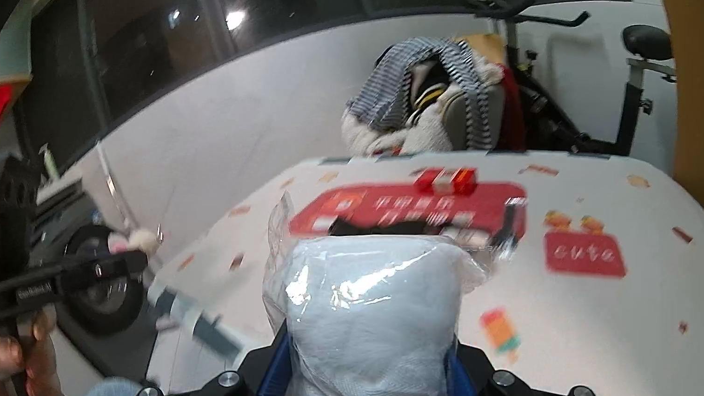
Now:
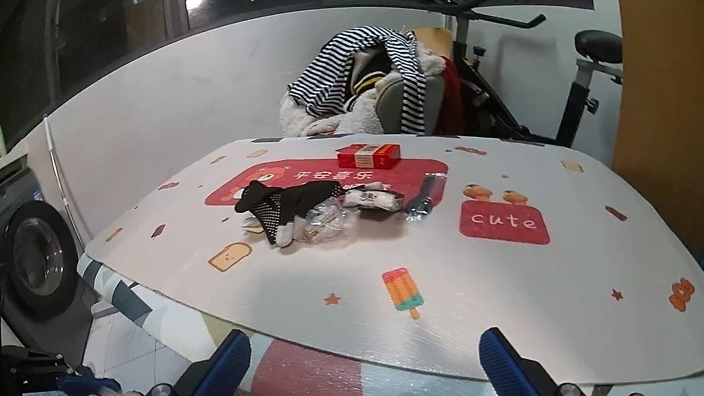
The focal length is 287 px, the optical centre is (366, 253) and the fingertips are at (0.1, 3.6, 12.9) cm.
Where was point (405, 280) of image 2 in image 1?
[503, 320]
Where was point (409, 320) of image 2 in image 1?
[509, 361]
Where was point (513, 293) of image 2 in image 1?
[598, 332]
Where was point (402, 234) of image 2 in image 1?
[494, 271]
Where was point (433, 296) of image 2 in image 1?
[529, 337]
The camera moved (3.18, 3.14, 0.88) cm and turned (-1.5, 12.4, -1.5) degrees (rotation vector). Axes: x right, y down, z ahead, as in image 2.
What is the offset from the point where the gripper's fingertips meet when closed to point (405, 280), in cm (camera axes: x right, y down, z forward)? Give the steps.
In image 1: (503, 320)
Lens distortion: too large to triangulate
Estimated depth ≈ 22.4 cm
Right of the camera = (x - centre x) · depth / focal length = (405 - 366) · 22.4 / 287 = 3.0 cm
Down from the camera = (y - centre y) · depth / focal length = (280 - 253) · 22.4 / 287 = 2.1 cm
Offset = (right, down, depth) - fingertips = (3.0, 2.1, 22.4) - (0.1, 3.6, 12.9) = (2.9, -1.5, 9.5) cm
Between the fingers? no
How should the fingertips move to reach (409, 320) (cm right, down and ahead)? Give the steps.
In image 1: (509, 361)
Lens distortion: too large to triangulate
Estimated depth ≈ 19.2 cm
Right of the camera ≈ 3.0 cm
Down from the camera ≈ 4.6 cm
Offset = (right, down, depth) - fingertips = (3.0, 4.6, 19.2) - (0.1, 3.6, 12.9) = (2.9, 1.0, 6.3) cm
Between the fingers? no
